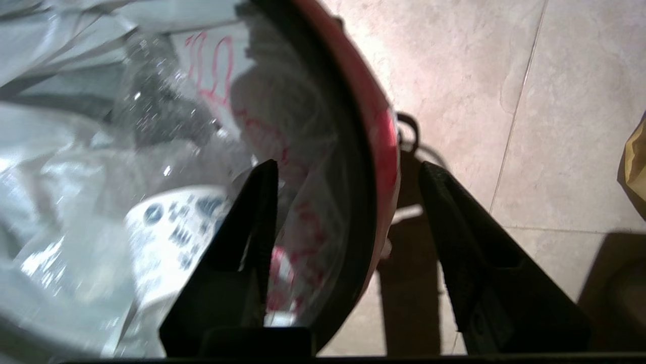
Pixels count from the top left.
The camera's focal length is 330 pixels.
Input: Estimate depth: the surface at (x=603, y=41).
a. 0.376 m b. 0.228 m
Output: a
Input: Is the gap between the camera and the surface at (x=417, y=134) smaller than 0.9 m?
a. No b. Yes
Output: b
